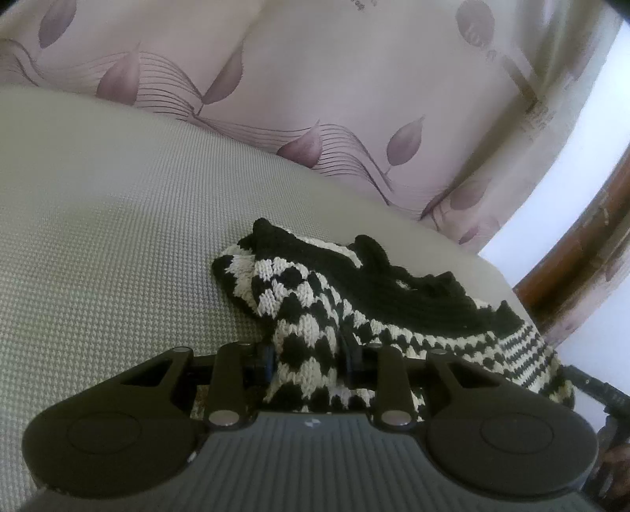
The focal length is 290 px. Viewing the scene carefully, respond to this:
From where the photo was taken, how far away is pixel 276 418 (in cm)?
6.0

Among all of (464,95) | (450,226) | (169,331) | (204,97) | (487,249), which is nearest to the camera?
(169,331)

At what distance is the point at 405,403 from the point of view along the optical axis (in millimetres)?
66

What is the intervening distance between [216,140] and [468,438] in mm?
343

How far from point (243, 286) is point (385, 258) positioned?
0.495 ft

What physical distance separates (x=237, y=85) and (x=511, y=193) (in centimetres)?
54.7

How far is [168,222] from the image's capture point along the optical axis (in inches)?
7.35

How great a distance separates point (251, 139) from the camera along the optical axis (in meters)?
0.331

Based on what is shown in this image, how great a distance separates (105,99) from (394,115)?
372mm

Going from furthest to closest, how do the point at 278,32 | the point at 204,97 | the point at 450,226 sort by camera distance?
1. the point at 450,226
2. the point at 204,97
3. the point at 278,32

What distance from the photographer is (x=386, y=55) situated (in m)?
0.281

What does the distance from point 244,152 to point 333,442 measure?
32.5 centimetres

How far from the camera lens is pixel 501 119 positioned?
36.9 cm

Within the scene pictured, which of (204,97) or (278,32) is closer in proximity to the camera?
(278,32)

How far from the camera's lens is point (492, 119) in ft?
1.221

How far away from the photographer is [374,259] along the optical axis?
0.871 feet

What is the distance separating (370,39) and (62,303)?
36.5 cm

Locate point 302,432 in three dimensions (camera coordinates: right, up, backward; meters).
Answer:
(-0.002, -0.036, -0.056)

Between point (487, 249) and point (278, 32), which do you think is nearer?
point (278, 32)

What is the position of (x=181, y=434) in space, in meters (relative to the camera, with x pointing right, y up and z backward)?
(-0.028, -0.037, -0.051)

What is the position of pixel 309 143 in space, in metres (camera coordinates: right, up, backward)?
(-0.003, 0.152, -0.360)

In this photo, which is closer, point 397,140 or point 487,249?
point 397,140

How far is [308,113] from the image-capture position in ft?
1.064
